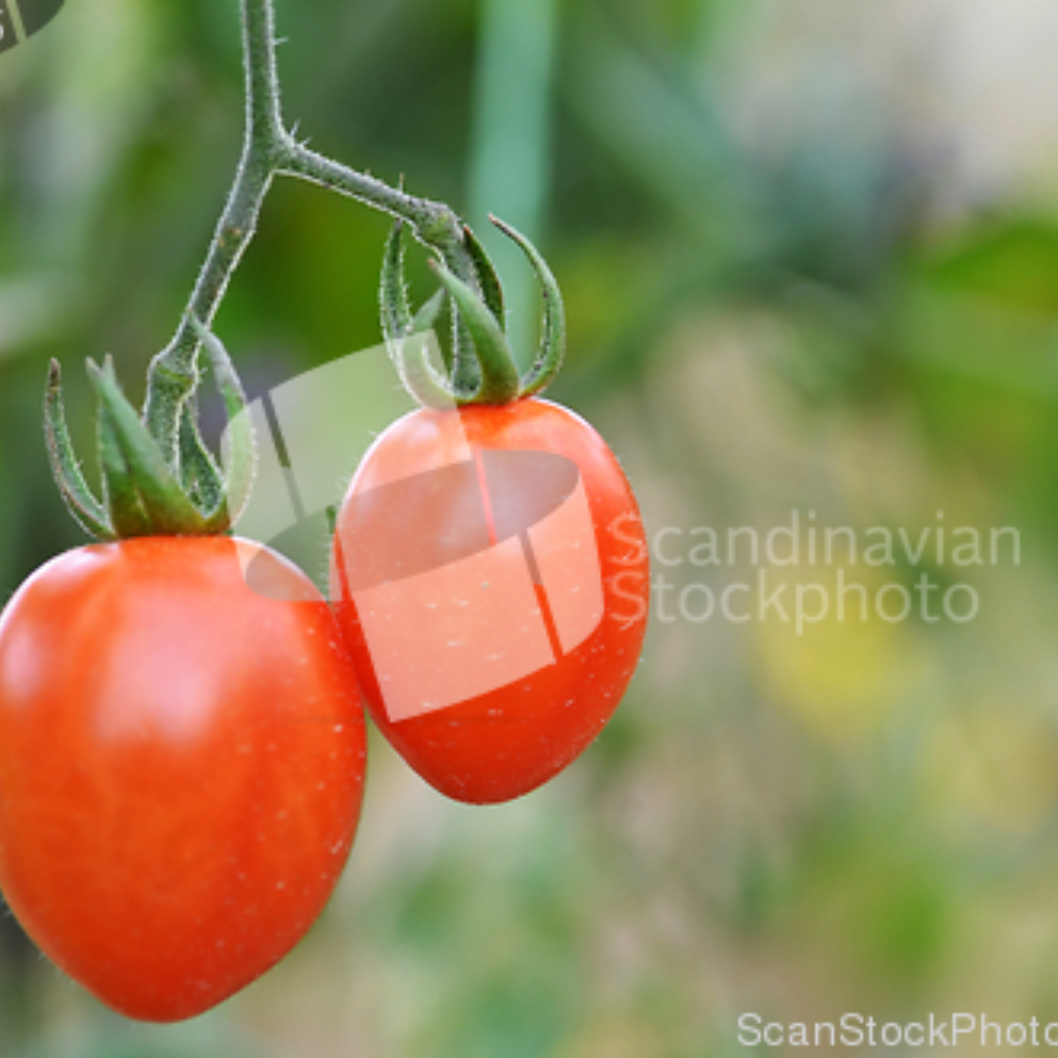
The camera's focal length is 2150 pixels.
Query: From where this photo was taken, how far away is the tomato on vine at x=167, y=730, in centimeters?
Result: 15.4
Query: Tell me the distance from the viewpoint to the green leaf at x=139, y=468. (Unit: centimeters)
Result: 15.4
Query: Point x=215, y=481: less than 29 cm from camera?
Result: yes
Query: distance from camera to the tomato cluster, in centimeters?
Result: 15.8
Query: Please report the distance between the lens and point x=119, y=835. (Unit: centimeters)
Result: 15.4
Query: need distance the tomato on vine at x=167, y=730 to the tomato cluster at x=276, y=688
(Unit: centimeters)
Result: 0.9
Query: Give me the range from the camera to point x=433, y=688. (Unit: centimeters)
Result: 16.3
